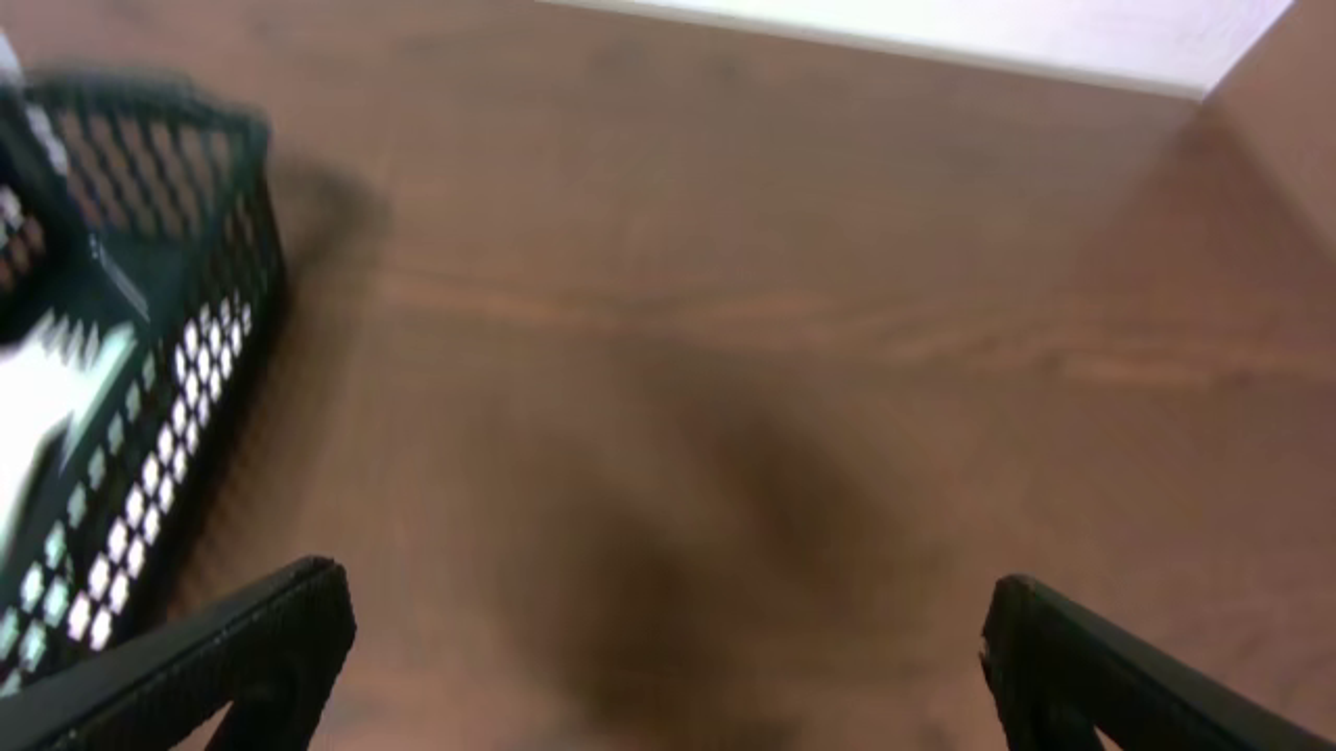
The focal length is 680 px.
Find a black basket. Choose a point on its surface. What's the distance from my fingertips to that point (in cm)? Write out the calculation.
Where the fingertips would meet: pixel (660, 621), depth ≈ 9.5 cm
Black basket: pixel (140, 232), depth ≈ 32.9 cm
Forward = object depth − fingertip depth = 32.9 − 9.5 = 23.4 cm
Right of the fingertips ≈ -25.6 cm
Down from the fingertips ≈ -10.4 cm
Distance = √(forward² + right² + down²) = √(23.4² + (-25.6)² + (-10.4)²) = 36.2 cm
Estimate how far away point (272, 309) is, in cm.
32.9
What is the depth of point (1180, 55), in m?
0.596
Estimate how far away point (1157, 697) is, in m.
0.064
